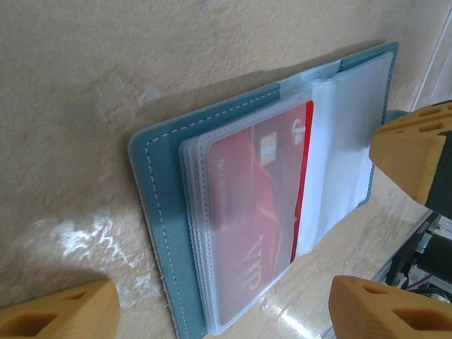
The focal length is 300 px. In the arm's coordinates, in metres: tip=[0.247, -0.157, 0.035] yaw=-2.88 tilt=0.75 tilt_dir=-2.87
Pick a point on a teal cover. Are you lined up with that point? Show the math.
Teal cover: pixel (160, 229)
Where the gripper would land if lowered vertically: (193, 267)
Error right in the image ≈ -0.009 m
Error up in the image ≈ 0.019 m
Image right, in the arm's axes = (cos(yaw), sin(yaw)) = (cos(-2.88), sin(-2.88)) = (-0.966, -0.259)
Image up, in the arm's axes = (-sin(yaw), cos(yaw)) = (0.259, -0.966)
Move = error right × image right + error up × image up = -0.009 × (-0.966, -0.259) + 0.019 × (0.259, -0.966) = (0.014, -0.016) m
New position = tip + move = (0.247, -0.157) + (0.014, -0.016) = (0.261, -0.173) m
Distance to move = √(0.014² + (-0.016)²) = 0.021 m
Lined up (within 0.02 m)? 0.021 ≥ 0.02, so no
